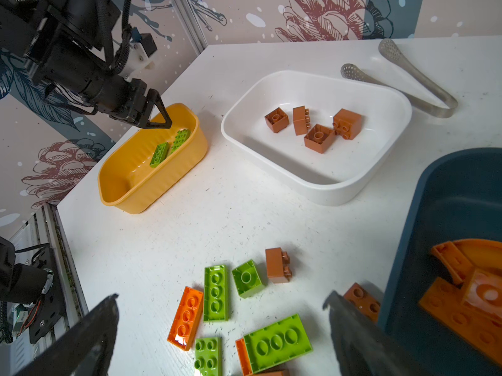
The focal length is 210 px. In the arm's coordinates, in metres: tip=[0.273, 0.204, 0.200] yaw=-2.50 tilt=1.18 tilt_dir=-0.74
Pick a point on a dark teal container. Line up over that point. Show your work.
Dark teal container: at (445, 201)
Where the gripper would land: (290, 336)
Error right in the picture ≈ 0.185 m
Error up in the picture ≈ 0.106 m
Picture right, in the arm's axes = (cos(yaw), sin(yaw)) = (cos(-2.50), sin(-2.50)) = (-0.801, -0.598)
Picture up, in the arm's axes = (-sin(yaw), cos(yaw)) = (0.598, -0.801)
Move = error right * picture right + error up * picture up = 0.185 * (-0.801, -0.598) + 0.106 * (0.598, -0.801) = (-0.085, -0.196) m
Goal = tip + move = (0.273, 0.204) + (-0.085, -0.196) = (0.188, 0.008) m
Length of the move = sqrt((-0.085)^2 + (-0.196)^2) = 0.214 m
Lined up before the move (within 0.02 m)? 0.214 >= 0.02, so no
